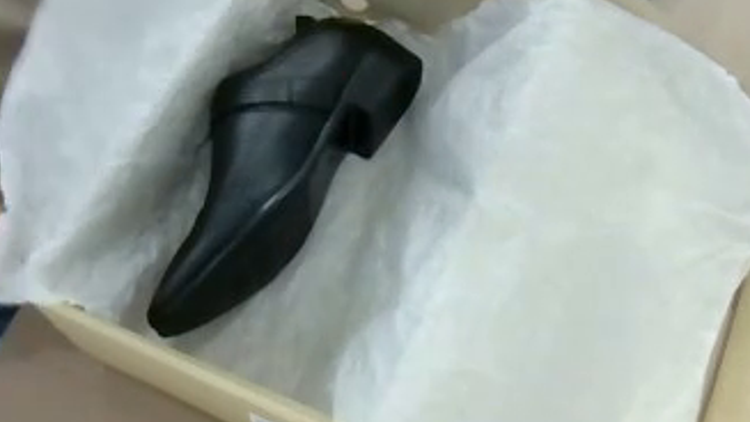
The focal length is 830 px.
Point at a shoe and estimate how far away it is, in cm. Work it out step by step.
Location: (329, 99)
Opposite edges: (211, 136), (315, 216)
Span in pixels = sqrt((315 - 211)^2 + (216 - 136)^2) = 131 px
Physical span: about 8.1 cm
Depth = focal length * physical span / span in pixels = 830 * 8.1 / 131 = 51.3 cm
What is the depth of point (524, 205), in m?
0.413
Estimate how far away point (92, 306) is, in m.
0.491
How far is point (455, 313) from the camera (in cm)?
39.2
